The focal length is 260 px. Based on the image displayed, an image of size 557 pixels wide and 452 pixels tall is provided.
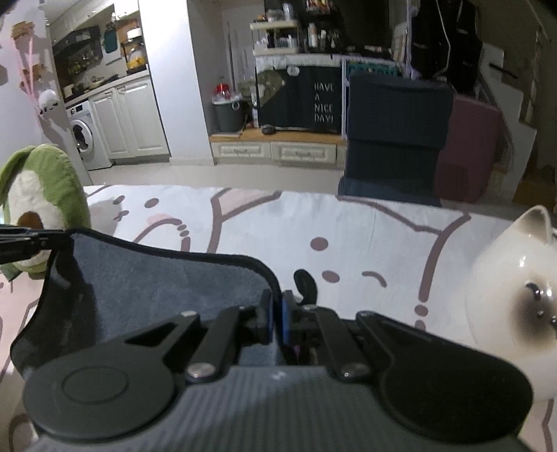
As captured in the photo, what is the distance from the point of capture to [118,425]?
3.2cm

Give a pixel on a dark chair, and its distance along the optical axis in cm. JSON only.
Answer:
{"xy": [393, 139], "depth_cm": 81.0}

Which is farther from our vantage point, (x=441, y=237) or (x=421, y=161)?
(x=421, y=161)

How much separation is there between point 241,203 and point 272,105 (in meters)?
1.658

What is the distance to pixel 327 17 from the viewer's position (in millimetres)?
1246

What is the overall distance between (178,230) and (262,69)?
67.29 inches

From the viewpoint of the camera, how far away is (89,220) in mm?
292

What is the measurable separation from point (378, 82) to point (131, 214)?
0.791 metres

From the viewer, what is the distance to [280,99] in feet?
5.505

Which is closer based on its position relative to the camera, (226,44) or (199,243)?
(199,243)

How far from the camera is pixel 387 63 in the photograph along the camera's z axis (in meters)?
1.268

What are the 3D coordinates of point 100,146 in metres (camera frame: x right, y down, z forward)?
(-1.895, -0.962, 2.164)

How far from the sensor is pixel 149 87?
5.509ft

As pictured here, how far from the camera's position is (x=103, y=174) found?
2.284 m

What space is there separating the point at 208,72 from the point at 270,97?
1.826 feet

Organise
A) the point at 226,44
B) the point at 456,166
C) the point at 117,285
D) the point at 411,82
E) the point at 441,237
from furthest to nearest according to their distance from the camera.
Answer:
1. the point at 226,44
2. the point at 456,166
3. the point at 411,82
4. the point at 441,237
5. the point at 117,285

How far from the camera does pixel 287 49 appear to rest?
55.91 inches

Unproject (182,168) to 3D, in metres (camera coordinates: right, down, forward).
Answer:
(-0.839, -0.603, 2.113)
